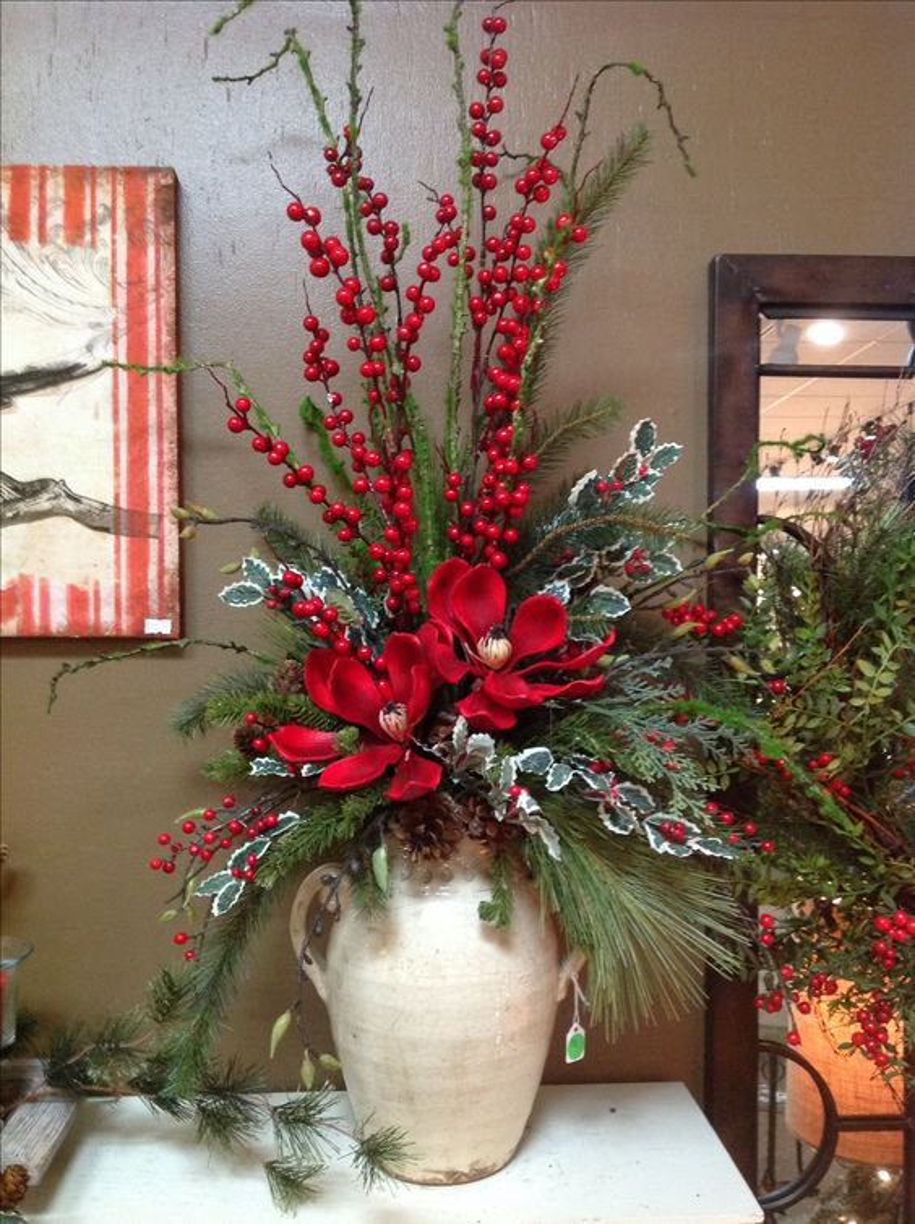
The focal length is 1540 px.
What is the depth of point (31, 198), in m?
1.857
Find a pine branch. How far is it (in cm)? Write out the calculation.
Location: (211, 991)
Opposite edges: (172, 1095), (252, 889)
Span in the image = √((252 − 172)² + (1095 − 889)²) = 221 px
Real span ≈ 23.7 cm
Depth = focal length × real span ÷ span in the image = 1540 × 23.7 ÷ 221 = 165.1 cm
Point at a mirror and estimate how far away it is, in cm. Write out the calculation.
Location: (790, 404)
Opposite edges: (745, 1176), (816, 255)
Span in the image = √((816 − 745)² + (1176 − 255)²) = 924 px
Real span ≈ 111.2 cm
Depth = focal length × real span ÷ span in the image = 1540 × 111.2 ÷ 924 = 185.3 cm
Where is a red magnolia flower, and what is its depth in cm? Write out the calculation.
Location: (505, 644)
Opposite edges: (437, 568), (555, 696)
Span in the image = √((555 − 437)² + (696 − 568)²) = 174 px
Real span ≈ 17.7 cm
Depth = focal length × real span ÷ span in the image = 1540 × 17.7 ÷ 174 = 156.7 cm
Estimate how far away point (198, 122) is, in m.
1.867
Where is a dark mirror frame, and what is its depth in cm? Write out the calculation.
Location: (738, 508)
Opposite edges: (745, 1176), (784, 255)
Span in the image = √((784 − 745)² + (1176 − 255)²) = 922 px
Real span ≈ 110.7 cm
Depth = focal length × real span ÷ span in the image = 1540 × 110.7 ÷ 922 = 184.9 cm
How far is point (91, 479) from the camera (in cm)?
185.8
